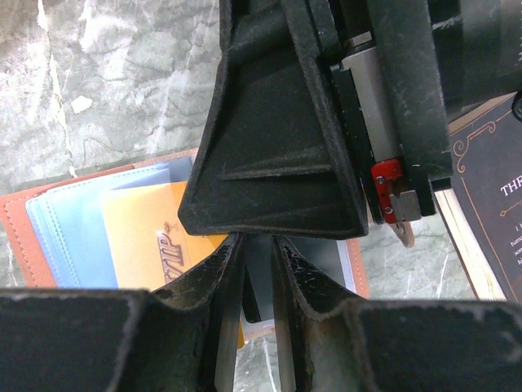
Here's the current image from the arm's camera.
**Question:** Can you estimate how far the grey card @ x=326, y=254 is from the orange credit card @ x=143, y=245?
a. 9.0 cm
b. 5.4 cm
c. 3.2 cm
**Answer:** a

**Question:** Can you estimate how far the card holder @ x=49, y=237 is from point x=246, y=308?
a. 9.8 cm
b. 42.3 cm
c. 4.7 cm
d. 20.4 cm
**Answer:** a

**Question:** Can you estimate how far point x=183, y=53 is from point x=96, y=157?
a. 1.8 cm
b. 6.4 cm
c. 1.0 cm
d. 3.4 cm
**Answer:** b

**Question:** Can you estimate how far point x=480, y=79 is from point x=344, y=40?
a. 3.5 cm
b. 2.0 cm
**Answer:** a

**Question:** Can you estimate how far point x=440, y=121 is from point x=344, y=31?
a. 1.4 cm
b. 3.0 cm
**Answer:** b

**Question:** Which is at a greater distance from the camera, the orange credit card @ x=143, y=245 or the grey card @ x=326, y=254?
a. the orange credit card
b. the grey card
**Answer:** b

